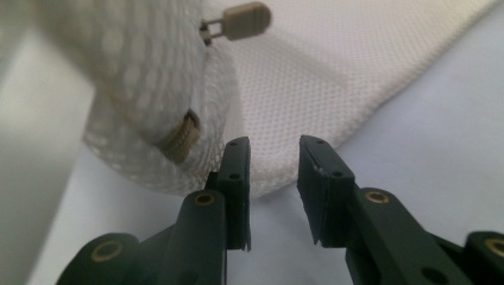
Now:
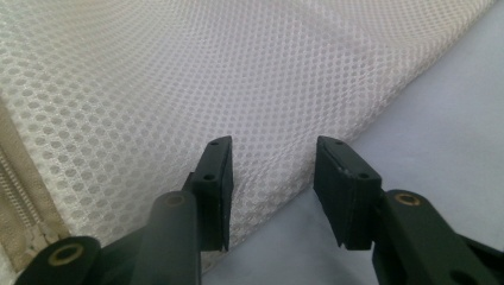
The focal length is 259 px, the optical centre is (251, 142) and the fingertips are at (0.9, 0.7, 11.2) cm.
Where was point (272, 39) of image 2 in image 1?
[267, 74]
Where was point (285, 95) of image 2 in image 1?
[276, 116]
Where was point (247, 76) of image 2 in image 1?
[247, 103]
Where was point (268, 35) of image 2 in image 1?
[264, 70]
